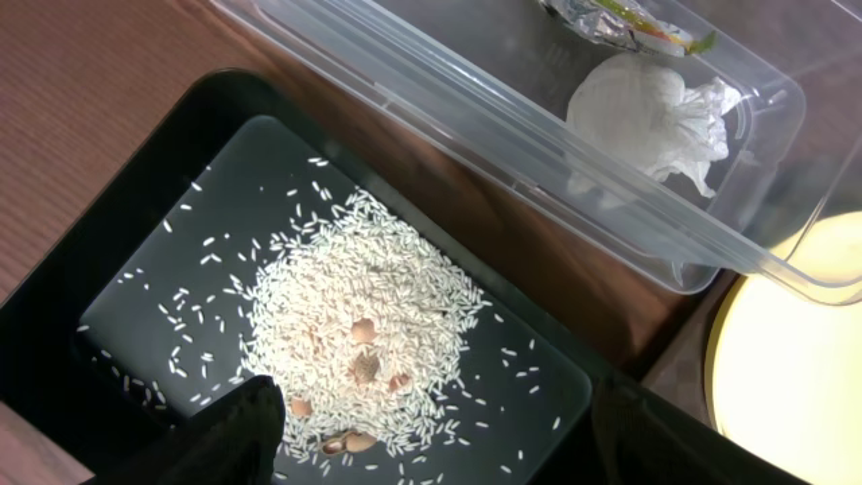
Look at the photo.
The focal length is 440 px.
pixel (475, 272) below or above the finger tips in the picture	above
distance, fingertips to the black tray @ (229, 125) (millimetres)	203
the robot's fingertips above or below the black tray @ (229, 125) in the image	below
